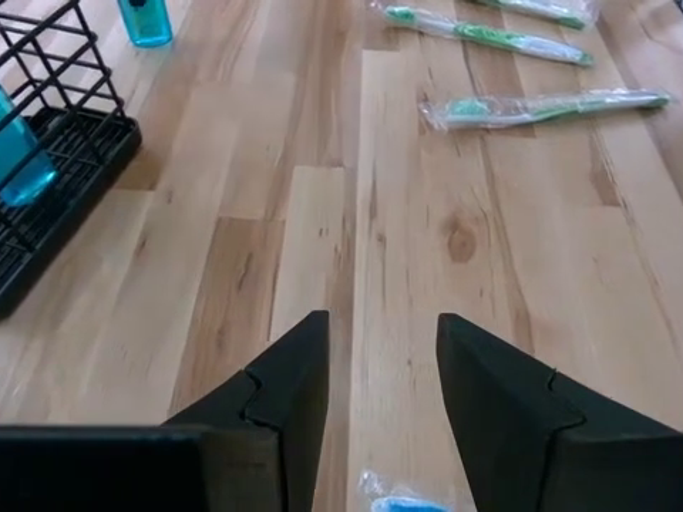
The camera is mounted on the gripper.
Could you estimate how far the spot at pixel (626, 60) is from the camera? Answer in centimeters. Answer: 40.4 centimeters.
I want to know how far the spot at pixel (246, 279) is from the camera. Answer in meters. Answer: 0.265 meters.
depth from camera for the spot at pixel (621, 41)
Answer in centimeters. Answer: 42.0 centimeters.
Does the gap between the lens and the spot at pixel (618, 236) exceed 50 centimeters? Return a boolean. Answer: False
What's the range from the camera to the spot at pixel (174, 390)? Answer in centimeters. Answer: 22.6 centimeters.
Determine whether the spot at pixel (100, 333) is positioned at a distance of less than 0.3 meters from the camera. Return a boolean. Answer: True
